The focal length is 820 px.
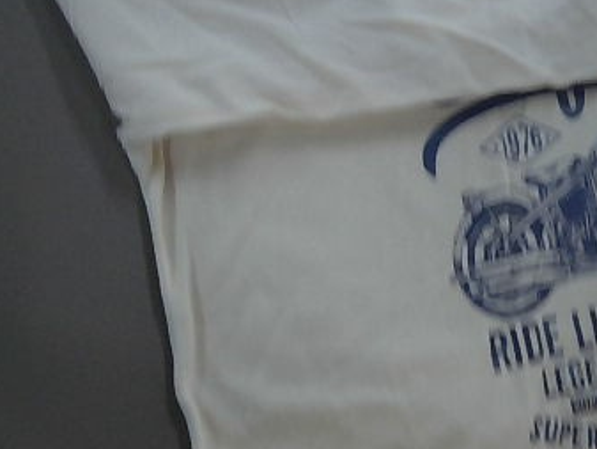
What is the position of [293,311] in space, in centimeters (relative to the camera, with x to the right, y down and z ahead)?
(-0.2, 3.6, 34.0)

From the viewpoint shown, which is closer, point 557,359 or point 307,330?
point 307,330

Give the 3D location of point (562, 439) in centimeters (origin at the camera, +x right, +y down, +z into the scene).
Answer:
(11.6, 9.5, 35.5)

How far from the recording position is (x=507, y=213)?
1.205 ft

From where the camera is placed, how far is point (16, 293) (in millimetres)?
335

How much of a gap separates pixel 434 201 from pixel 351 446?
0.368 ft

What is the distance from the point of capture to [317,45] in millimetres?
361

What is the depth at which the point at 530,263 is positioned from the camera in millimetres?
367

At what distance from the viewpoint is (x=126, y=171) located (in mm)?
348

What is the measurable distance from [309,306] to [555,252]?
4.64 inches

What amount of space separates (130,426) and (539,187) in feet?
0.674

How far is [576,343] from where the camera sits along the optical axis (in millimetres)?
364

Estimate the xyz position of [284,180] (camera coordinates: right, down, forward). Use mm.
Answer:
(-6, -19, 356)

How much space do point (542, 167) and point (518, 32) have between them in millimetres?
63

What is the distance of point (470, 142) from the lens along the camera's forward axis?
369mm

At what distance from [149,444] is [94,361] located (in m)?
0.040

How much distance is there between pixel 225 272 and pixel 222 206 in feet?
0.093

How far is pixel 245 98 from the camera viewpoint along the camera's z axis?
1.160 ft

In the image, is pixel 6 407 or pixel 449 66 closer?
pixel 6 407

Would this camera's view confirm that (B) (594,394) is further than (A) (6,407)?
Yes

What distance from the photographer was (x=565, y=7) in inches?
14.93
